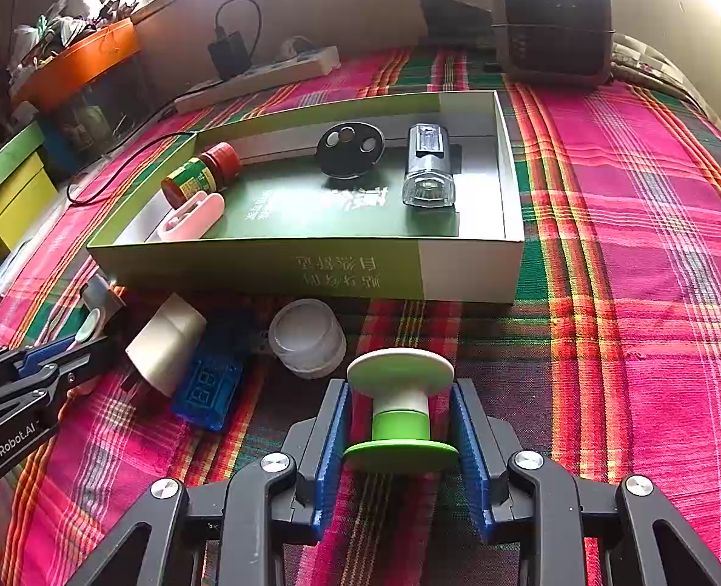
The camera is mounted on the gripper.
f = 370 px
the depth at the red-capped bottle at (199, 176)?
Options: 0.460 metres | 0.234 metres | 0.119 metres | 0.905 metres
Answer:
0.234 metres
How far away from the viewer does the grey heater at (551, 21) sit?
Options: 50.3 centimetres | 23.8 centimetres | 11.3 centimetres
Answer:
23.8 centimetres
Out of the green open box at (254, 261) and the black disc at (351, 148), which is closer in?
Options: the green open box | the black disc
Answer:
the green open box
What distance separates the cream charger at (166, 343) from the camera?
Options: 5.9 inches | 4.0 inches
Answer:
5.9 inches
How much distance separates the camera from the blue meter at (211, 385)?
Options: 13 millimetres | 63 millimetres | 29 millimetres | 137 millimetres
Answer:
137 millimetres
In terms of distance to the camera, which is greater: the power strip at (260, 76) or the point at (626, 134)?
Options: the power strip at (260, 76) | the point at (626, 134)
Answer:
the power strip at (260, 76)
